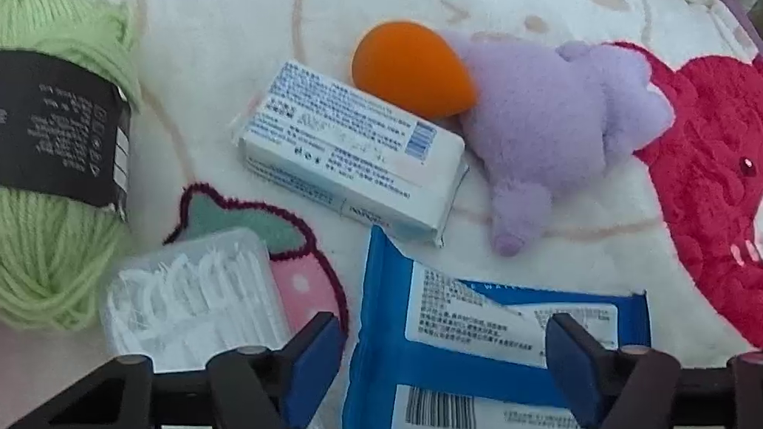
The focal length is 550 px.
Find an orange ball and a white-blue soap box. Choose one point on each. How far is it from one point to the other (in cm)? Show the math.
Orange ball: pixel (411, 64), depth: about 20.9 cm
White-blue soap box: pixel (354, 147), depth: about 19.7 cm
Offset in the image plane: about 3.9 cm
Depth offset = 20.9 - 19.7 = 1.2 cm
Total distance = sqrt(offset in the image plane^2 + depth offset^2) = sqrt(3.9^2 + 1.2^2) = 4.1 cm
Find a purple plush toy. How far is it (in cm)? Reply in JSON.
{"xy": [551, 124], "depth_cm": 21.6}
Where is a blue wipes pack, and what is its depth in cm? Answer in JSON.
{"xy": [494, 346], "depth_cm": 18.0}
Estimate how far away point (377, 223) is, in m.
0.204
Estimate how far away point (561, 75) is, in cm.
22.5
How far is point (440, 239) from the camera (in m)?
0.209
